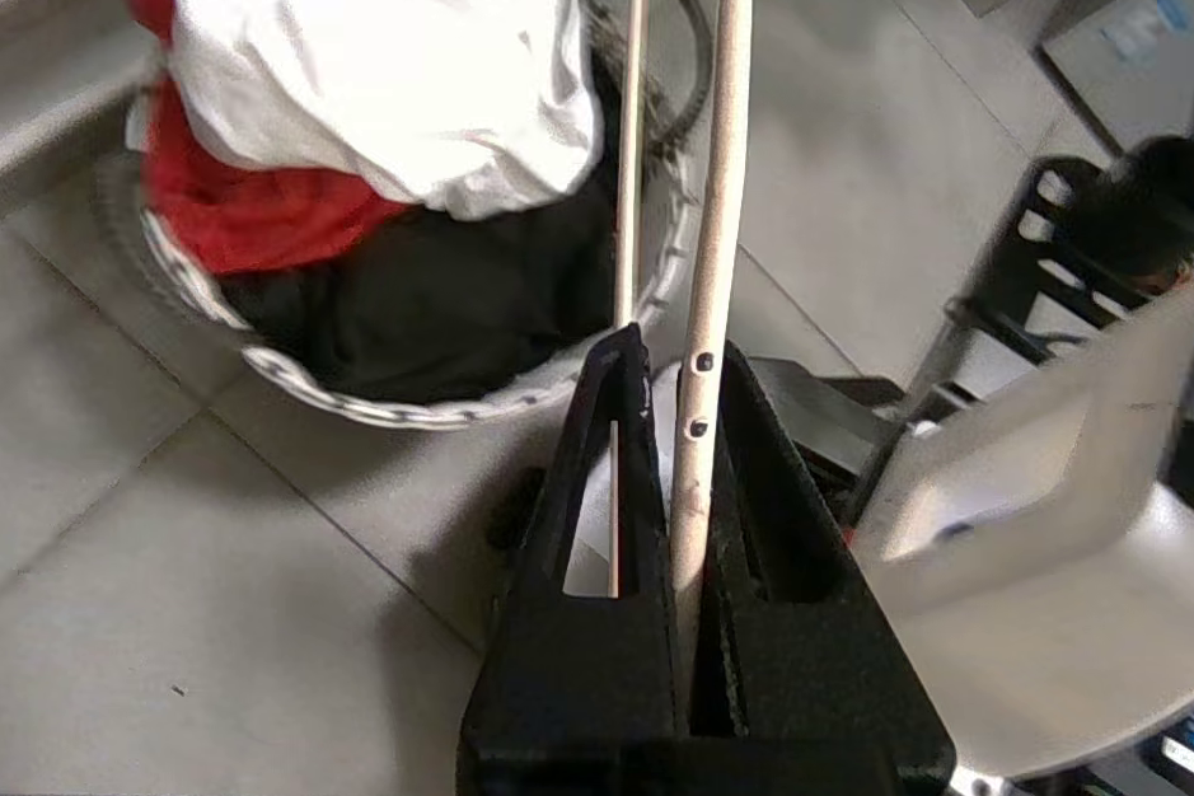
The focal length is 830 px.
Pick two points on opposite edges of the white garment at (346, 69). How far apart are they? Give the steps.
Physical span ≈ 25.0 cm
Opposite edges: (169, 69), (585, 69)
Apparent span = 585 - 169 = 416 px
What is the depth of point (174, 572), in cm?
72.4
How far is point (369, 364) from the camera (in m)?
0.493
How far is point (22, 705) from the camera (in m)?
0.659
